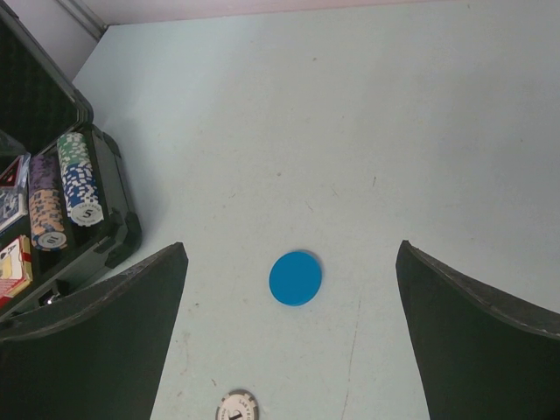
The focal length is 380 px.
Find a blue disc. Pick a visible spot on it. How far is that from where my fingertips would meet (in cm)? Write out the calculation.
Where the fingertips would meet: at (289, 253), depth ≈ 14.9 cm
Blue disc: at (296, 277), depth ≈ 34.5 cm
Forward = object depth − fingertip depth = 34.5 − 14.9 = 19.6 cm
Right of the fingertips ≈ 0.4 cm
Down from the fingertips ≈ 4.5 cm
Straight-line distance = √(forward² + right² + down²) = √(19.6² + 0.4² + 4.5²) = 20.1 cm
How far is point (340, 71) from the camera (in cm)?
43.7
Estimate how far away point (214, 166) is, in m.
0.452
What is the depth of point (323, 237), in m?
0.354
